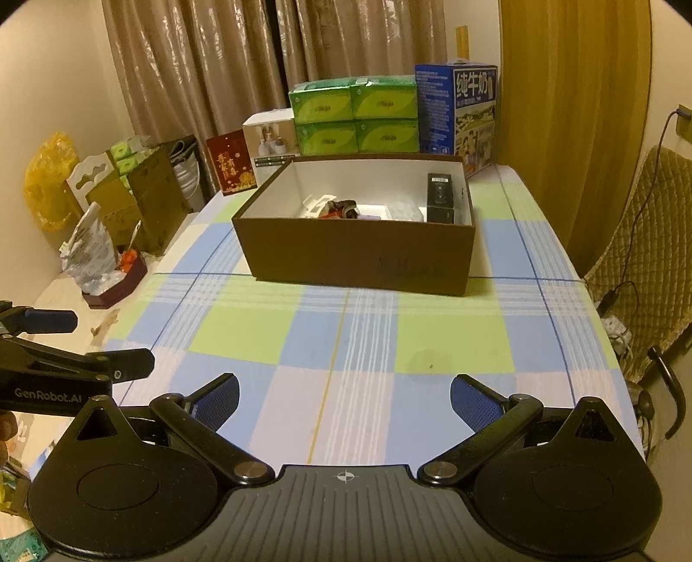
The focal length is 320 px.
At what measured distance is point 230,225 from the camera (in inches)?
24.56

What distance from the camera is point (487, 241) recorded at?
49.1cm

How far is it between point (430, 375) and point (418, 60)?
1.222 metres

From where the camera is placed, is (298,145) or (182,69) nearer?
(298,145)

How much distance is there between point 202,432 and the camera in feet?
0.219

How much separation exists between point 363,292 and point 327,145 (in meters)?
0.356

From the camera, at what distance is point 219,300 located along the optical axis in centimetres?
46.6

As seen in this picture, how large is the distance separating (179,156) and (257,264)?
120.9 cm

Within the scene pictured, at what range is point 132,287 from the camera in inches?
36.41

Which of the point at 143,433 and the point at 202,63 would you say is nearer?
the point at 143,433

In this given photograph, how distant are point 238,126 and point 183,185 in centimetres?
39.5

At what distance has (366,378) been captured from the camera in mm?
346

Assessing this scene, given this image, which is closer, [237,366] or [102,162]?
[237,366]

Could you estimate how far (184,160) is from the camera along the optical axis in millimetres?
1305

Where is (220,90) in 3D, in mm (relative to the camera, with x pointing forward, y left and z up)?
(1235, 592, 974)

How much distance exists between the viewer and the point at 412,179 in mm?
542

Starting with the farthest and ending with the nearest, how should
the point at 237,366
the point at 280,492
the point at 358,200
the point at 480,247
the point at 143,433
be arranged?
the point at 358,200
the point at 480,247
the point at 237,366
the point at 143,433
the point at 280,492

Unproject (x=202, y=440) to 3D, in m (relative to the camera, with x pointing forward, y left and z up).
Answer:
(0.064, 0.033, -0.034)

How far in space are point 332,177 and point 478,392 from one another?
54.3 cm

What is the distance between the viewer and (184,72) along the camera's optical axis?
1155mm

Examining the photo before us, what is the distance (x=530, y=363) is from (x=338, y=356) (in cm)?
22.9

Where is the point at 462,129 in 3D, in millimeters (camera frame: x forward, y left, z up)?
(556, -237, 332)

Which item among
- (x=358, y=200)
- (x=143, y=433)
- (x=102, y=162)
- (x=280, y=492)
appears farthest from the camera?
(x=102, y=162)
